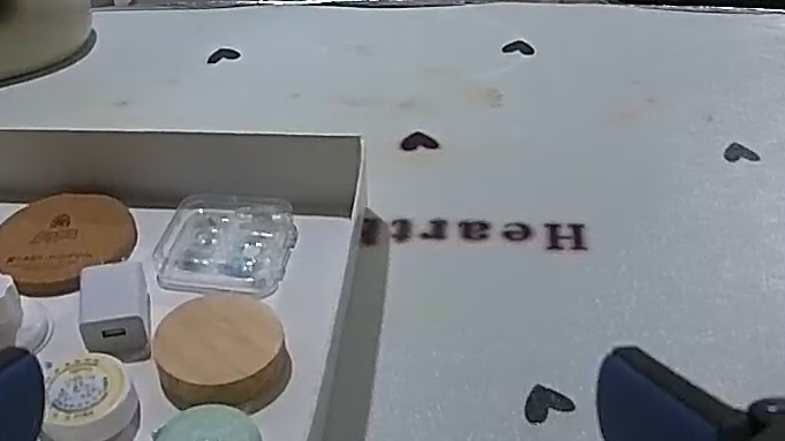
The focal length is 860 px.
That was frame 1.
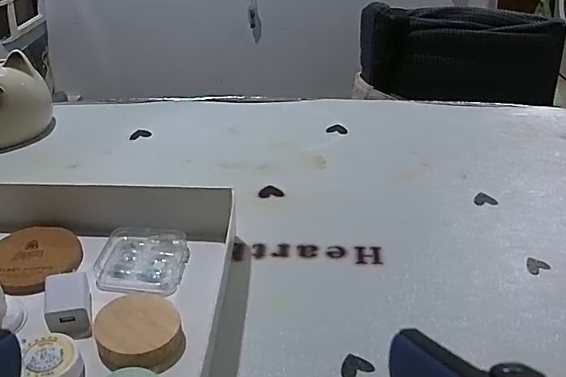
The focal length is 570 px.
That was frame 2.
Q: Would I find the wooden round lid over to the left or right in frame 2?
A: left
